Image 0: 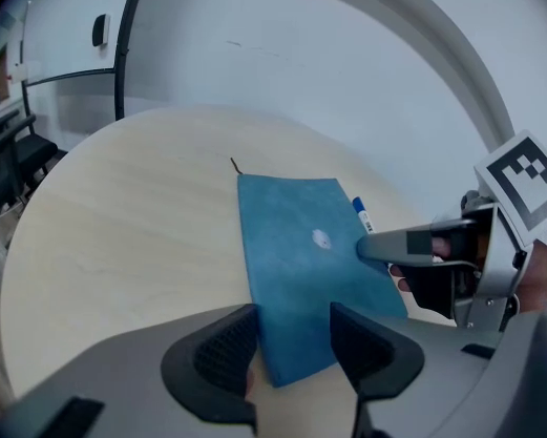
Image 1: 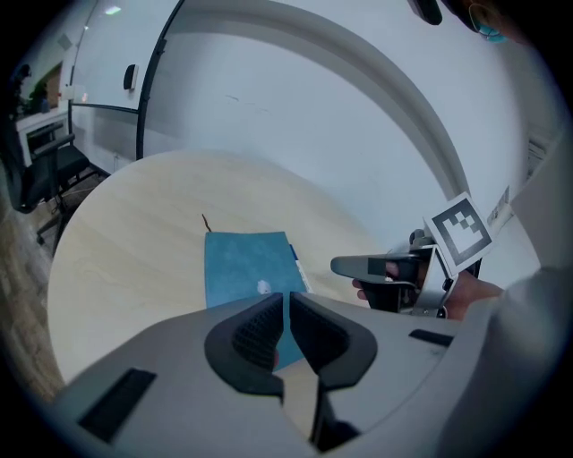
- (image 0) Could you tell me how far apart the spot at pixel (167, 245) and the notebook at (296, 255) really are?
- approximately 111 mm
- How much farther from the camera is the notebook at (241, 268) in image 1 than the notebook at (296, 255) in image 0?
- 74 mm
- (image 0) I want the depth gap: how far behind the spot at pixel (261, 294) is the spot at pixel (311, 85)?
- approximately 464 mm
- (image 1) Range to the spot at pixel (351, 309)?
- approximately 71 mm
